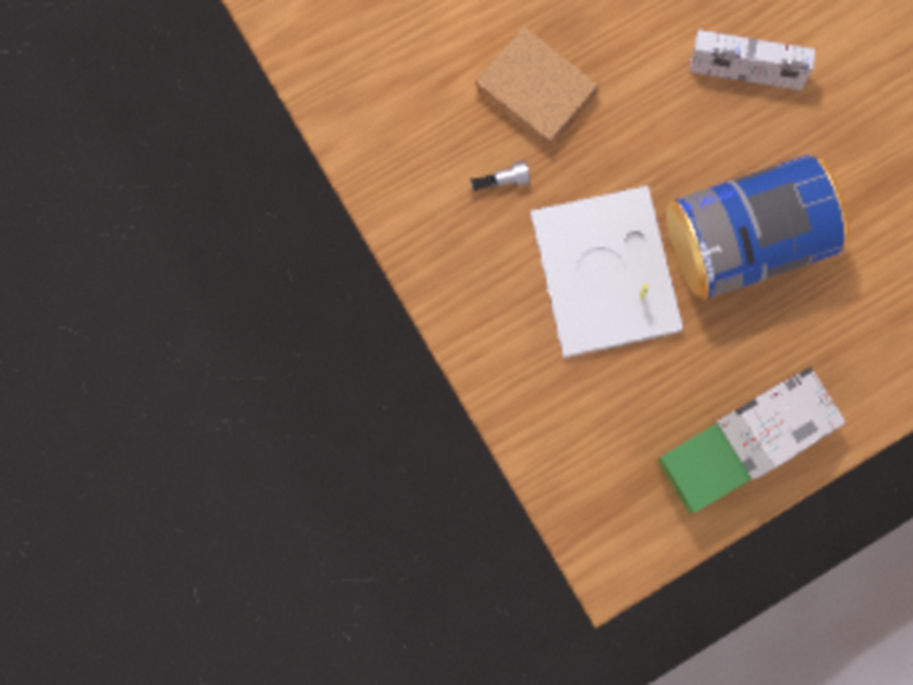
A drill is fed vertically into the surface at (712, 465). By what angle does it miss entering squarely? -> 0°.
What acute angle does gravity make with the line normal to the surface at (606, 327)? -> 1°.
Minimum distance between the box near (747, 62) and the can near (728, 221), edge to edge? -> 66 millimetres.
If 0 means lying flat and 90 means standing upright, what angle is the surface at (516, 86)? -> 0°.
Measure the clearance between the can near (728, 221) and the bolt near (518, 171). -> 104 millimetres.
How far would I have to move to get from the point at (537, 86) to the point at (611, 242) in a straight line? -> 129 millimetres.
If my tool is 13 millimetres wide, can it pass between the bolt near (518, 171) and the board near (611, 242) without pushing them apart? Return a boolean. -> True
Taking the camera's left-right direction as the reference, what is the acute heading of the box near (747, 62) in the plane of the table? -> 11°.
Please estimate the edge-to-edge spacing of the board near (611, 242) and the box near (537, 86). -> 46 millimetres.
